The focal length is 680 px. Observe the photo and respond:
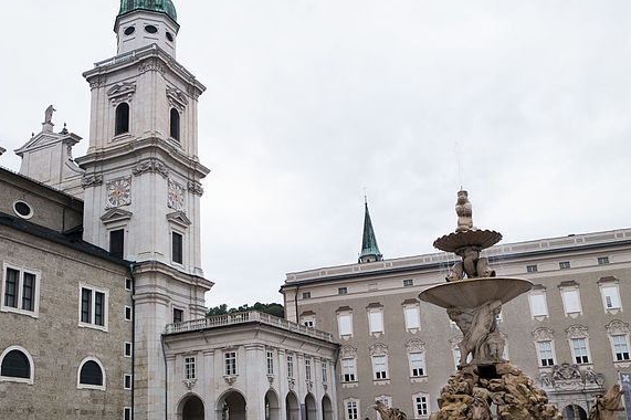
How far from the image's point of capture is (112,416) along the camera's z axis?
34.8 meters

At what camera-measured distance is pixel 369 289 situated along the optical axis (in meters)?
50.8

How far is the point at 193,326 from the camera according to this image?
38.8 metres

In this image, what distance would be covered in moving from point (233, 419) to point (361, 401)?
1072cm

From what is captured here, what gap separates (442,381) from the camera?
47287 mm

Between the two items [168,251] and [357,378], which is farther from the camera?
[357,378]

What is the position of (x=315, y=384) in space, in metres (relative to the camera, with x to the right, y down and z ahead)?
(-0.02, 11.41, 44.60)

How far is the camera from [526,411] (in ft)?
39.7

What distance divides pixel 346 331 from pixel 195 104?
1974 cm

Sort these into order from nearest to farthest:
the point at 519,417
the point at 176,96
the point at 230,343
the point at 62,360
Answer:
the point at 519,417 → the point at 62,360 → the point at 230,343 → the point at 176,96

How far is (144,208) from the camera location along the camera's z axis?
4071cm

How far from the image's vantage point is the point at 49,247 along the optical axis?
107 feet

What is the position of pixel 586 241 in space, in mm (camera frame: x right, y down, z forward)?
(18304, 2149, 47541)

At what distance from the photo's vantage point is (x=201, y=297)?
143 feet

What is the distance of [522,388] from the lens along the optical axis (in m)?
12.5

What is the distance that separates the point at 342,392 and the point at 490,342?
36849 mm

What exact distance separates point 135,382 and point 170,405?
2.36 metres

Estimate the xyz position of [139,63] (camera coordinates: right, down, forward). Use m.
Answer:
(-11.51, -9.59, 44.08)

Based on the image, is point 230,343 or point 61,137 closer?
point 230,343

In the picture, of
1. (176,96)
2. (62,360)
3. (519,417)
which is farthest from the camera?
(176,96)

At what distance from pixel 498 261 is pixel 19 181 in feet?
107

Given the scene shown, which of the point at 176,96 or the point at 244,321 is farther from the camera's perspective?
the point at 176,96

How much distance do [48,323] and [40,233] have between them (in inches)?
173
